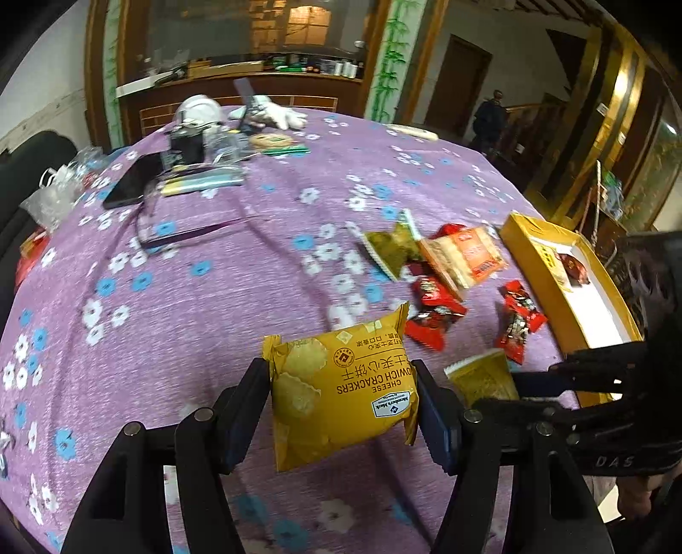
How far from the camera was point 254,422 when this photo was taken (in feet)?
0.29

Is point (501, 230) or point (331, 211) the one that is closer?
point (331, 211)

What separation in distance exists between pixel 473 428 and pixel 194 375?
16.1cm

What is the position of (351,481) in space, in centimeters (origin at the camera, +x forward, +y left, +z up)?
(12.4, -0.8, -10.9)

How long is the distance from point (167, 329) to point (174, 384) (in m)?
0.04

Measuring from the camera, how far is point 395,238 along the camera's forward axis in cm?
22.3

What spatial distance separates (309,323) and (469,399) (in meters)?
0.12

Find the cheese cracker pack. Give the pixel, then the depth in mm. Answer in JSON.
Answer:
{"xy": [341, 392], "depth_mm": 95}

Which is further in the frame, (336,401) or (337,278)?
(337,278)

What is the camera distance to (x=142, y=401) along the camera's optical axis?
128 mm

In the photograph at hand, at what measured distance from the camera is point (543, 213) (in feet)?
5.29

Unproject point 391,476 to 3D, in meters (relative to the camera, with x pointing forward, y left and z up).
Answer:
(0.128, -0.033, -0.110)

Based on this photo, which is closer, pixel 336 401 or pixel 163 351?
pixel 336 401

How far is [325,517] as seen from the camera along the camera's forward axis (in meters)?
0.11

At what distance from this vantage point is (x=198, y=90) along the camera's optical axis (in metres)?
0.77

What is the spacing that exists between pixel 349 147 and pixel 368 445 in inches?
18.24

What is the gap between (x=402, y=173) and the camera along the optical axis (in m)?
0.40

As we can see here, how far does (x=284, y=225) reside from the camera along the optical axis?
0.839 ft
